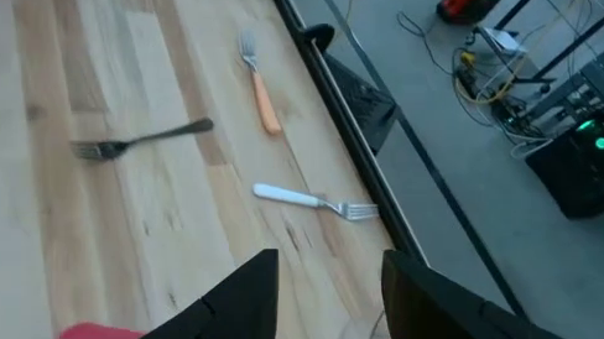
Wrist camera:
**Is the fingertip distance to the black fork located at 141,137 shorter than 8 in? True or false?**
false

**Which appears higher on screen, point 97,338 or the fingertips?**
the fingertips

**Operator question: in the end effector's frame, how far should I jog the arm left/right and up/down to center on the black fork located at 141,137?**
7.4 in left and 1.6 in down

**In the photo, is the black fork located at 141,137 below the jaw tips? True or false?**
false

